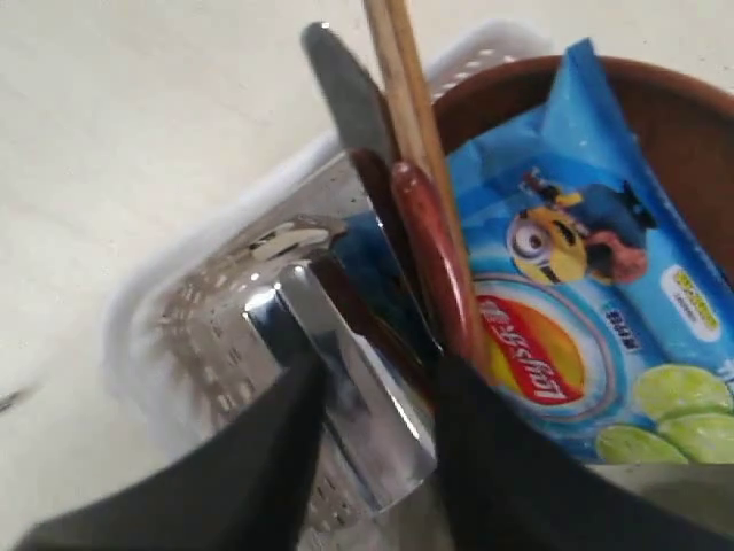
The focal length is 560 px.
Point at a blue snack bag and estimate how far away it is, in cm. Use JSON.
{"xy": [608, 309], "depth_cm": 14.6}
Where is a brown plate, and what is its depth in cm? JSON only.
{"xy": [679, 115], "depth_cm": 13.5}
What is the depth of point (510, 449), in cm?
8.0
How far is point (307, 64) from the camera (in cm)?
23.1
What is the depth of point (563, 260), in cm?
14.7
